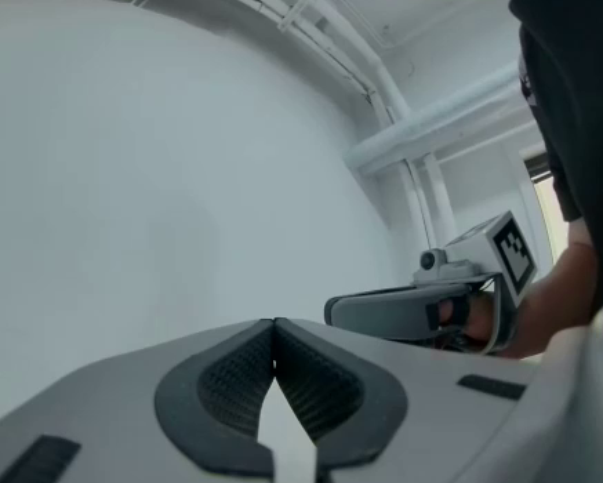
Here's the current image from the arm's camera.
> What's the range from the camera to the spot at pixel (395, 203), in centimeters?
175.0
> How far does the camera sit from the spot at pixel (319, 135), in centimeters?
130.3
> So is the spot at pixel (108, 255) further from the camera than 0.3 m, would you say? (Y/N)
Y
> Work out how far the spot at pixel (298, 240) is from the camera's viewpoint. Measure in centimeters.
96.2
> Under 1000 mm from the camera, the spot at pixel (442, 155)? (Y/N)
N
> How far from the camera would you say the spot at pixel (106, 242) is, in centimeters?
42.6
